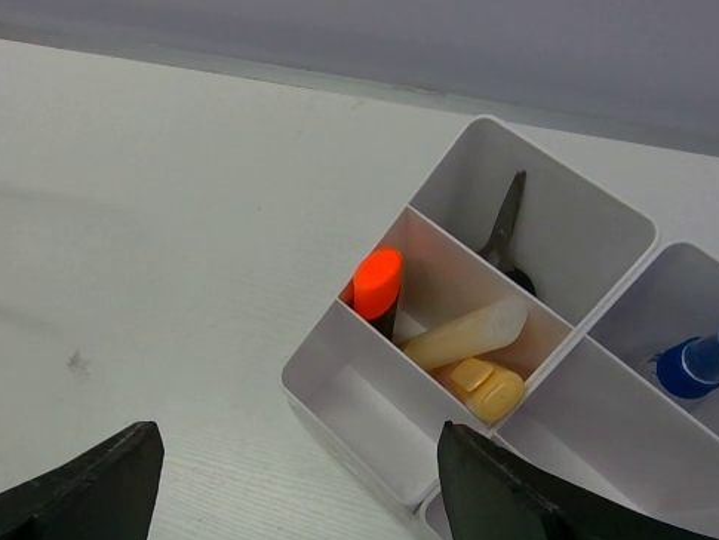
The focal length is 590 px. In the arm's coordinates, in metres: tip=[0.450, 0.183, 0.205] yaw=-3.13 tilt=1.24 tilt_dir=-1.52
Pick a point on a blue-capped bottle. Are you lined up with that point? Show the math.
Blue-capped bottle: at (701, 364)
Going straight down, the gripper lands at: (339, 519)
Error right in the image ≈ 0.149 m
Error up in the image ≈ 0.044 m
Image right, in the arm's axes = (cos(yaw), sin(yaw)) = (cos(-3.13), sin(-3.13)) = (-1.000, -0.012)
Image up, in the arm's axes = (-sin(yaw), cos(yaw)) = (0.012, -1.000)
Move = error right × image right + error up × image up = 0.149 × (-1.000, -0.012) + 0.044 × (0.012, -1.000) = (-0.148, -0.046) m
Target = tip + move = (0.450, 0.183) + (-0.148, -0.046) = (0.302, 0.137) m
Length of the move = √((-0.148)² + (-0.046)²) = 0.155 m
Lined up (within 0.02 m)? 0.155 ≥ 0.02, so no
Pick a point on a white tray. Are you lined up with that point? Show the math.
White tray: at (621, 297)
Going straight down, the gripper lands at: (339, 519)
Error right in the image ≈ 0.128 m
Error up in the image ≈ 0.078 m
Image right, in the arm's axes = (cos(yaw), sin(yaw)) = (cos(-3.13), sin(-3.13)) = (-1.000, -0.012)
Image up, in the arm's axes = (-sin(yaw), cos(yaw)) = (0.012, -1.000)
Move = error right × image right + error up × image up = 0.128 × (-1.000, -0.012) + 0.078 × (0.012, -1.000) = (-0.127, -0.080) m
Target = tip + move = (0.450, 0.183) + (-0.127, -0.080) = (0.323, 0.103) m
Length of the move = √((-0.127)² + (-0.080)²) = 0.150 m
Lined up (within 0.02 m)? 0.150 ≥ 0.02, so no
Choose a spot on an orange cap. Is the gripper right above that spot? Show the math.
Orange cap: at (378, 273)
Going straight down, the gripper lands at: (339, 519)
Error right in the image ≈ 0.026 m
Error up in the image ≈ 0.098 m
Image right, in the arm's axes = (cos(yaw), sin(yaw)) = (cos(-3.13), sin(-3.13)) = (-1.000, -0.012)
Image up, in the arm's axes = (-sin(yaw), cos(yaw)) = (0.012, -1.000)
Move = error right × image right + error up × image up = 0.026 × (-1.000, -0.012) + 0.098 × (0.012, -1.000) = (-0.025, -0.098) m
Target = tip + move = (0.450, 0.183) + (-0.025, -0.098) = (0.425, 0.085) m
Length of the move = √((-0.025)² + (-0.098)²) = 0.101 m
Lined up (within 0.02 m)? 0.101 ≥ 0.02, so no
